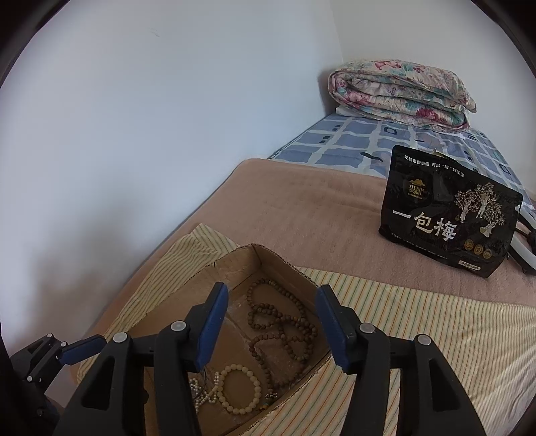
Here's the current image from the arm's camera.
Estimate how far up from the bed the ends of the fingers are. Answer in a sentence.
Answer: The drop is 13.5 cm.
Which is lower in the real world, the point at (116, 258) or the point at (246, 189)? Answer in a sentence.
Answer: The point at (246, 189) is lower.
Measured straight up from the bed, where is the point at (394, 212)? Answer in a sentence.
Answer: Its height is 5.4 cm.
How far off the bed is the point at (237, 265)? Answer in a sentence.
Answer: It's 4.0 cm up.
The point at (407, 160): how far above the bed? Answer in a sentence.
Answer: It's 12.9 cm up.
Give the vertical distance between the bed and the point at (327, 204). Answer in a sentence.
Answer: Its height is 0.0 cm.
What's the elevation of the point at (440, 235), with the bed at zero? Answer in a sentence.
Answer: It's 4.4 cm up.
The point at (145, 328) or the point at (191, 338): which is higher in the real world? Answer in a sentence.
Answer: It's the point at (191, 338).
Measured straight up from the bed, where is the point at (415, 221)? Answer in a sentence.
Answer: It's 5.1 cm up.
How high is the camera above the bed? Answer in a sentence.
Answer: The camera is at 25.0 cm.
